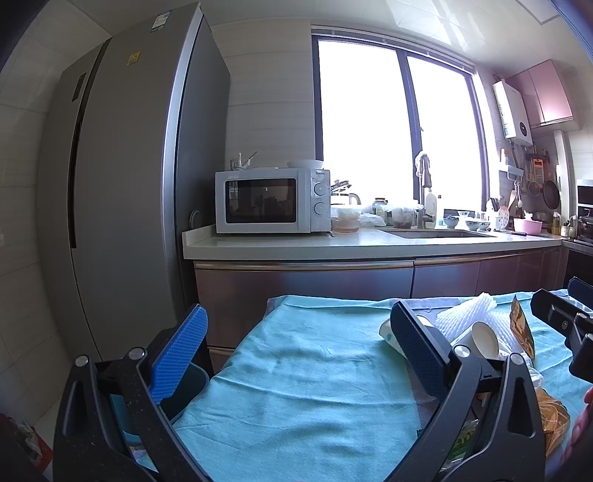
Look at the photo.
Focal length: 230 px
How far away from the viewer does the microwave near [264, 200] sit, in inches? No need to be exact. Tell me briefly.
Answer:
About 34 inches from the camera.
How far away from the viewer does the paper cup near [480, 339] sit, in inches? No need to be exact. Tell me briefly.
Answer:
About 6 inches from the camera.
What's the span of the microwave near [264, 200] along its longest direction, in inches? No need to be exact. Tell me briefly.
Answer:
About 18 inches.
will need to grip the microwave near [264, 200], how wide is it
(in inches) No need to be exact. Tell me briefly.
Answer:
10 inches
